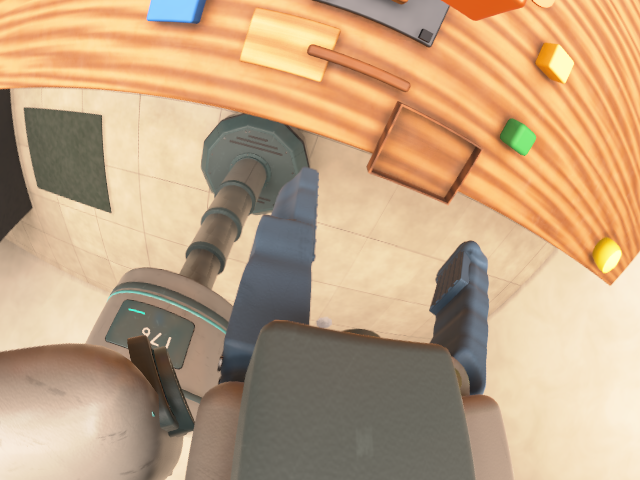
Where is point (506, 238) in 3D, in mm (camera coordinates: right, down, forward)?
(1369, -11, 1591)

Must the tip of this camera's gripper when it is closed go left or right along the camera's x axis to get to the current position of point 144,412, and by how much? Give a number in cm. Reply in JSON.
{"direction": "left", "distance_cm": 2.3}

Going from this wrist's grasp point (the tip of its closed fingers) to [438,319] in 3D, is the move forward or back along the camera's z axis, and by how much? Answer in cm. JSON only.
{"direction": "back", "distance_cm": 2.9}

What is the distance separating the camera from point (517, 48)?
10.46 inches

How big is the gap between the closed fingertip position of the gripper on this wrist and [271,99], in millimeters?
296

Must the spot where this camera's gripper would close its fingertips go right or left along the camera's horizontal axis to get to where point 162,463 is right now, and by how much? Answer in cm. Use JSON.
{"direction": "left", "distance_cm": 3.2}

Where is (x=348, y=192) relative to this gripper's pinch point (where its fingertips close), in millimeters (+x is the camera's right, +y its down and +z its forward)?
(161, -234, 1265)

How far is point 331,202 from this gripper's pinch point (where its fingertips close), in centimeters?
132.4

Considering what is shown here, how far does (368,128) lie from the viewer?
1.281ft

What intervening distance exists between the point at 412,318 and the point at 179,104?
237.4cm

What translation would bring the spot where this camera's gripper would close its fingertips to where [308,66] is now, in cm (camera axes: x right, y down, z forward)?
(-1.2, -22.5, 17.4)

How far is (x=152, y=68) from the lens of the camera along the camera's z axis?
1.016 ft

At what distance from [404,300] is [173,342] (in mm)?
1942

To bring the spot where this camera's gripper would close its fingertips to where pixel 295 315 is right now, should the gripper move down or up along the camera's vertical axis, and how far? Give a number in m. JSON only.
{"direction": "down", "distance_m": 0.045}

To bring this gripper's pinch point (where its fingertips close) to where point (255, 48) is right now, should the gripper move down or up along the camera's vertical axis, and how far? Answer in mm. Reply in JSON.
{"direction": "up", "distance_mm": 252}

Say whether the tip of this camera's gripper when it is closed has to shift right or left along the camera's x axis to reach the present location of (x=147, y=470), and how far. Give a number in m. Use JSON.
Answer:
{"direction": "left", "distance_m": 0.031}

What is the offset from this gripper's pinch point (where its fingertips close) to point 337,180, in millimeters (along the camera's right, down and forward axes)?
(98, -291, 1220)

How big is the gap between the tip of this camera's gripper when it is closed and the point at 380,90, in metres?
0.301

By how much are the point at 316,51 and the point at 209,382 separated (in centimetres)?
53.0

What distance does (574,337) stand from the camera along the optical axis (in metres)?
1.237
